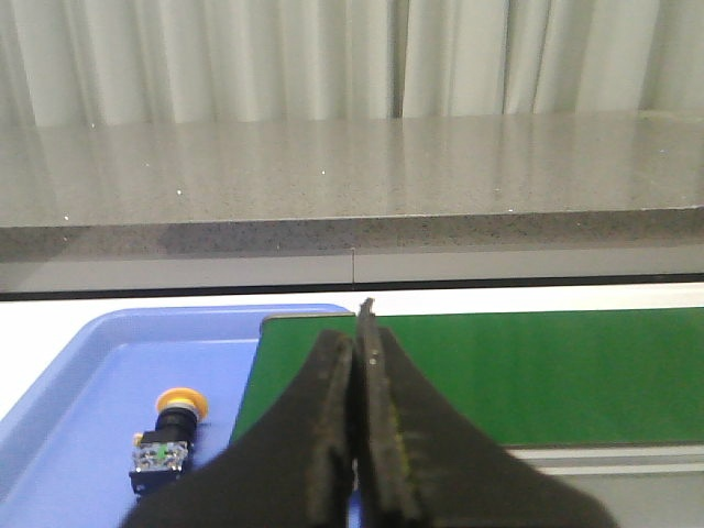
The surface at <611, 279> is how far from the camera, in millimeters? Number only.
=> 642
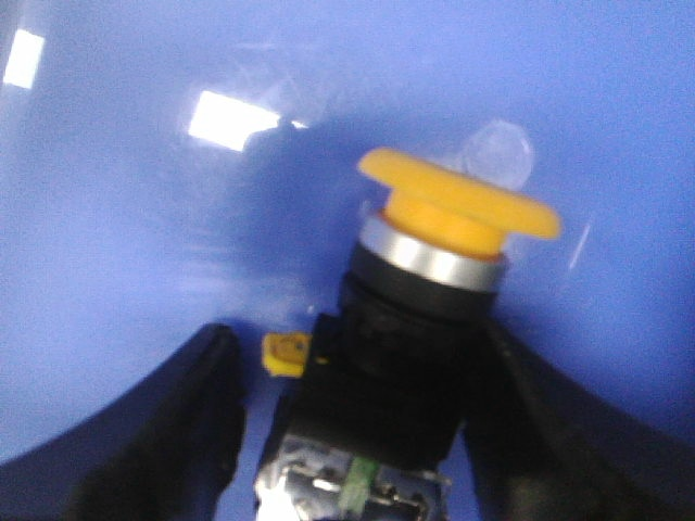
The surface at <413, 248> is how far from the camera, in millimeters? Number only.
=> 95
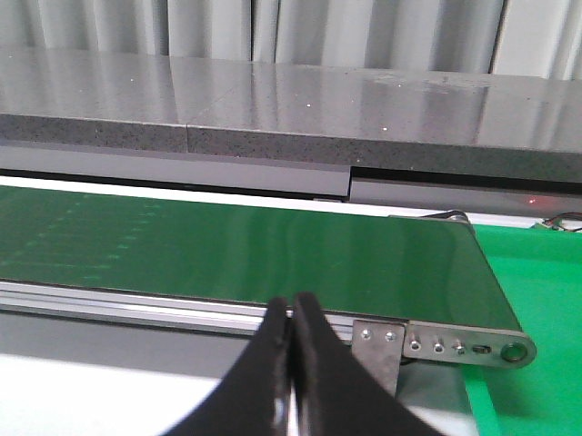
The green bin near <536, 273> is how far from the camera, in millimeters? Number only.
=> 471
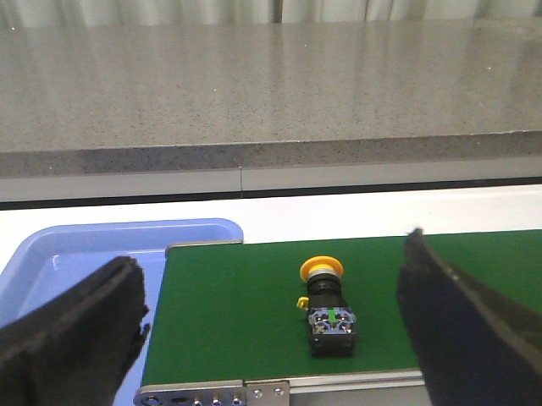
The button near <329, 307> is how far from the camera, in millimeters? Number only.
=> 329
